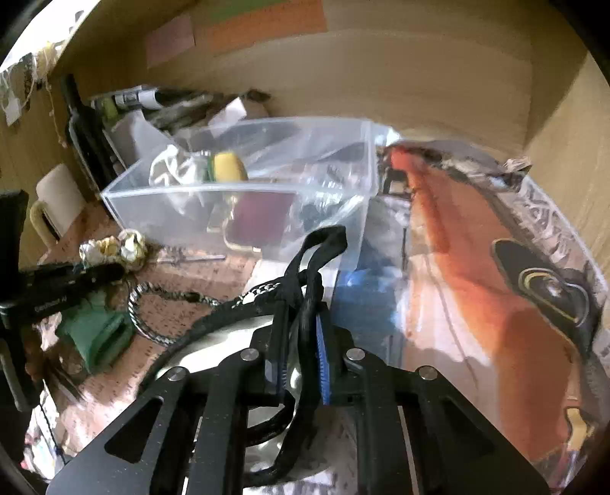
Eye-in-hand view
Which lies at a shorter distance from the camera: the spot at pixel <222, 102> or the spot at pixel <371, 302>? The spot at pixel <371, 302>.
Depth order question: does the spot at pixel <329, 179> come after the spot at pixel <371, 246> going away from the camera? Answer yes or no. Yes.
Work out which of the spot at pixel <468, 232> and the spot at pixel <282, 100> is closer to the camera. The spot at pixel <468, 232>.
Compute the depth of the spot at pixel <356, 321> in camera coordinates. About 141 mm.
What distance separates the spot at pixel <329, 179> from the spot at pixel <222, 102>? About 209 mm.
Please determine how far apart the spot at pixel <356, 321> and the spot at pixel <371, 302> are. About 18 mm.
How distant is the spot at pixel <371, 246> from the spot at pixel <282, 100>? About 293 mm.
